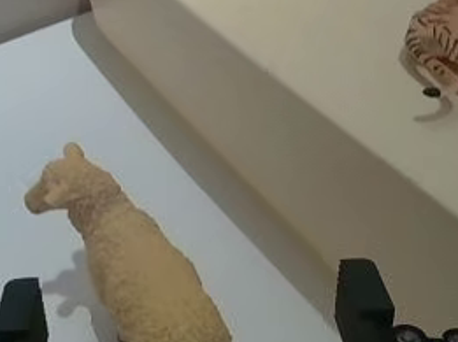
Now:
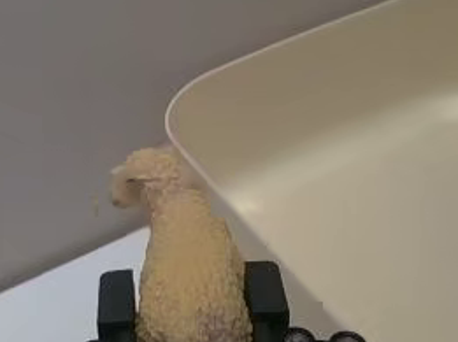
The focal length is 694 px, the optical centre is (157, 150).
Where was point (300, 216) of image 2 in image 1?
[202, 16]
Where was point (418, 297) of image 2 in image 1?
[312, 79]
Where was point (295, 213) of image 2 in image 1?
[197, 13]
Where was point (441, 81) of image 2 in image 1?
out of view
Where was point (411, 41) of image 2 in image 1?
out of view
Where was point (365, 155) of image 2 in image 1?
out of view
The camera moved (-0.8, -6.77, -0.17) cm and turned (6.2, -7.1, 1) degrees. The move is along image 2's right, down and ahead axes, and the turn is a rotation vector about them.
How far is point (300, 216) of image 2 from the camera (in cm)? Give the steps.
Same point in image 1: (202, 16)
Lens distortion: small
With the camera's turn undone = (202, 16) rotated by (-6.2, 7.1, -1) degrees = (287, 90)
Parallax in y = 90 - 216 = -126 px
Pixels from centre = 90 - 150 = -60 px
Depth = (focal length * move down - pixels from centre * move ahead) / parallax = (694 * (-6.77) - (-60) * (-0.17)) / (-126) = (-4698.38 - 10.2) / (-126) = -4708.58 / (-126) = 37.4 cm
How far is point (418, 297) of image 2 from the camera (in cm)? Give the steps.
Same point in image 1: (312, 79)
Lens distortion: small
With the camera's turn undone = (312, 79) rotated by (-6.2, 7.1, -1) degrees = (404, 150)
Parallax in y = 150 - 297 = -147 px
Pixels from centre = 150 - 150 = 0 px
Depth = (focal length * move down - pixels from centre * move ahead) / parallax = (694 * (-6.77) - 0 * (-0.17)) / (-147) = (-4698.38 - 0) / (-147) = -4698.38 / (-147) = 32.0 cm
